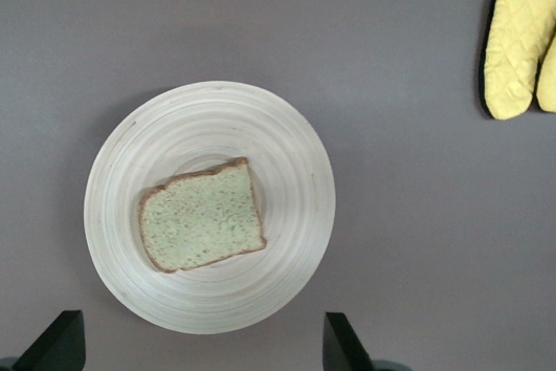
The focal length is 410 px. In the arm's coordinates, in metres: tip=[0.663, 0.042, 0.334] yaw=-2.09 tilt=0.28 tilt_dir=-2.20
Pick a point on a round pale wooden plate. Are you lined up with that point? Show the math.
Round pale wooden plate: pixel (295, 146)
Going straight down, the gripper lands at: (144, 208)
Error right in the picture ~ 0.188 m
Error up in the picture ~ 0.065 m
Picture right, in the arm's axes = (cos(yaw), sin(yaw)) = (cos(-2.09), sin(-2.09)) = (-0.496, -0.868)
Picture up, in the arm's axes = (-sin(yaw), cos(yaw)) = (0.868, -0.496)
Move = error right * picture right + error up * picture up = 0.188 * (-0.496, -0.868) + 0.065 * (0.868, -0.496) = (-0.037, -0.195) m
New position = tip + move = (0.663, 0.042) + (-0.037, -0.195) = (0.626, -0.153) m
Distance to move = sqrt((-0.037)**2 + (-0.195)**2) = 0.198 m
Lined up (within 0.02 m)? 0.198 >= 0.02, so no
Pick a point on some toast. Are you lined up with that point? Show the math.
Toast: pixel (202, 216)
Going straight down, the gripper lands at: (144, 208)
Error right in the picture ~ 0.067 m
Error up in the picture ~ -0.015 m
Picture right, in the arm's axes = (cos(yaw), sin(yaw)) = (cos(-2.09), sin(-2.09)) = (-0.496, -0.868)
Picture up, in the arm's axes = (-sin(yaw), cos(yaw)) = (0.868, -0.496)
Move = error right * picture right + error up * picture up = 0.067 * (-0.496, -0.868) + (-0.015) * (0.868, -0.496) = (-0.046, -0.051) m
New position = tip + move = (0.663, 0.042) + (-0.046, -0.051) = (0.617, -0.009) m
Distance to move = sqrt((-0.046)**2 + (-0.051)**2) = 0.069 m
Lined up (within 0.02 m)? 0.069 >= 0.02, so no
